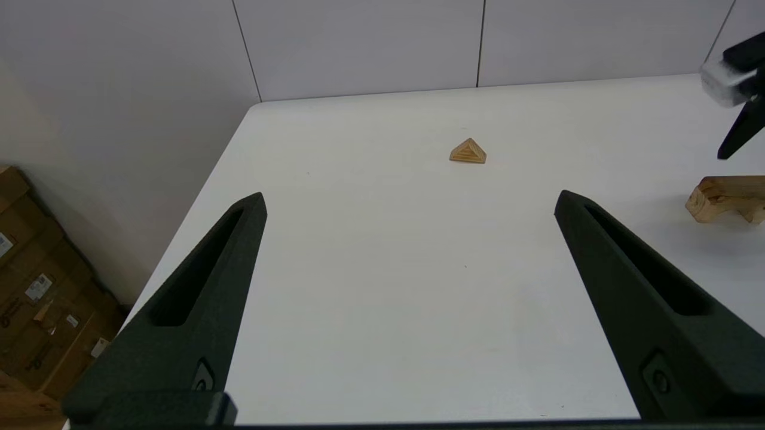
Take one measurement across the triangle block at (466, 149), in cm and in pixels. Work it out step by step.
Real size ≈ 4.0 cm
Edge pixels: (454, 148), (483, 151)
Size in the image = √((483 - 454)² + (151 - 148)²) = 29 px
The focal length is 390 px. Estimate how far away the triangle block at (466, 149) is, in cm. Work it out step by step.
Distance from the camera = focal length · real size / size in the image = 390 · 4.0 / 29 = 53.8 cm
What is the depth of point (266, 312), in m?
0.35
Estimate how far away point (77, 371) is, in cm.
106.5
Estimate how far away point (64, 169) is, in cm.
85.9
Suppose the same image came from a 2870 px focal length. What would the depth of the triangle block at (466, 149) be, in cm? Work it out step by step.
Distance from the camera = focal length · real size / size in the image = 2870 · 4.0 / 29 = 395.9 cm
